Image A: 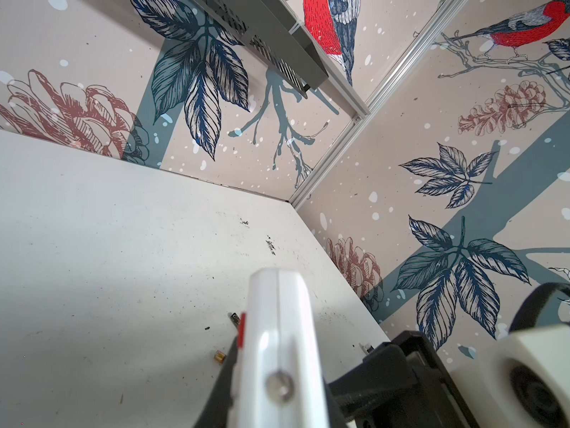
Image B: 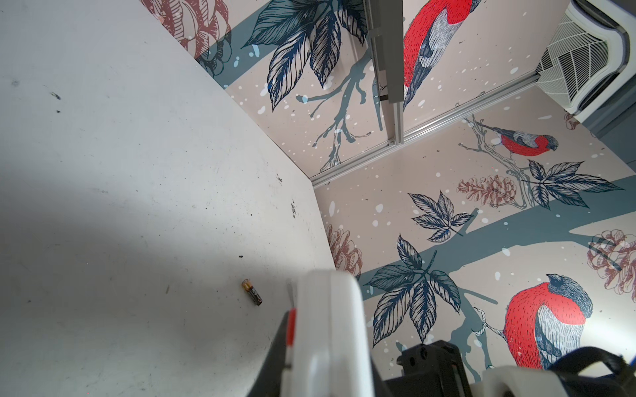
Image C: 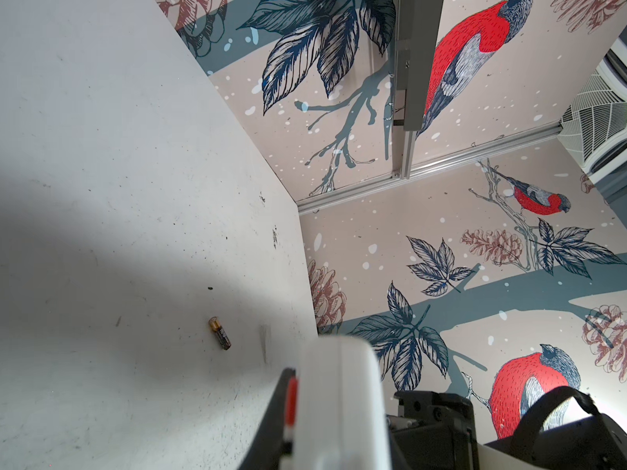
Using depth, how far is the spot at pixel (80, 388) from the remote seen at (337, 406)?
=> Approx. 20.8 cm
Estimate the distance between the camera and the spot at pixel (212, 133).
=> Approx. 45.4 cm
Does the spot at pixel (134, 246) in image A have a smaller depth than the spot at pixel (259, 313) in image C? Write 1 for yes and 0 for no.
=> 1
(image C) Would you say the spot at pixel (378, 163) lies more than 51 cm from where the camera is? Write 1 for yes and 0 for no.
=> 1
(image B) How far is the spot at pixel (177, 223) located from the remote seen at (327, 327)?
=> Approx. 26.8 cm
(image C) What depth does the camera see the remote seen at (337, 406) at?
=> Approx. 6.1 cm
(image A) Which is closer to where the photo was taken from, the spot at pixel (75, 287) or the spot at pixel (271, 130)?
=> The spot at pixel (75, 287)
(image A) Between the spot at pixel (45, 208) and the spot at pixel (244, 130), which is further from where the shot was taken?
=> The spot at pixel (244, 130)
